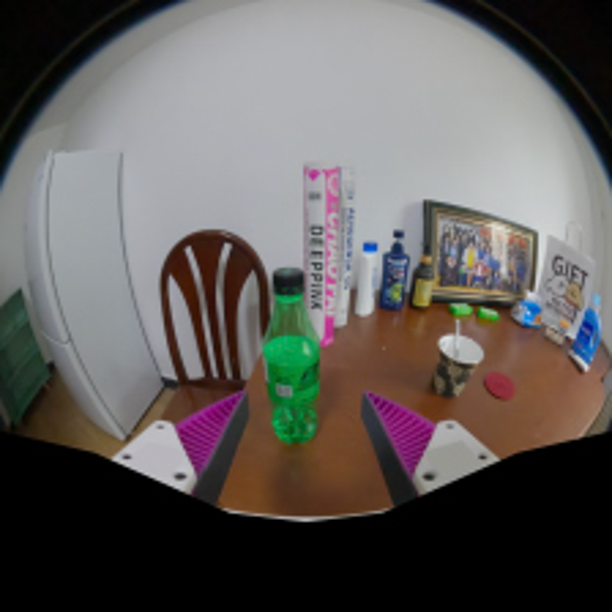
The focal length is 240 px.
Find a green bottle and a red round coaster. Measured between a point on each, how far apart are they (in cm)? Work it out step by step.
Green bottle: pixel (290, 348), depth ≈ 24.0 cm
Red round coaster: pixel (495, 383), depth ≈ 37.1 cm
Offset in the image plane ≈ 44.7 cm
Depth offset = 37.1 - 24.0 = 13.1 cm
Total distance = sqrt(offset in the image plane^2 + depth offset^2) = sqrt(44.7^2 + 13.1^2) = 46.6 cm
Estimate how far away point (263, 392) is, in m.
0.411
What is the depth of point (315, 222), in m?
0.430
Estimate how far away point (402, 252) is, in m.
0.648
